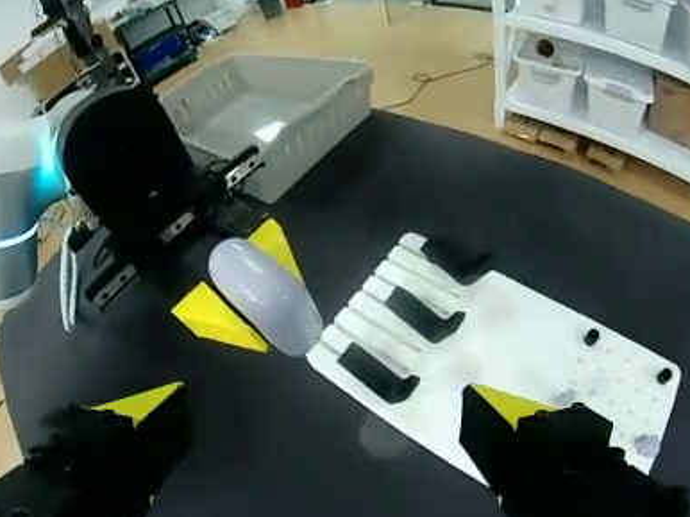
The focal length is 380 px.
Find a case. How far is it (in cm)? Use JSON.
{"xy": [265, 296], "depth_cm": 13.4}
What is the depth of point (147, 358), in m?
0.348
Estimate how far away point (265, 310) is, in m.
0.134
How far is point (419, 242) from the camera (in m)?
0.355
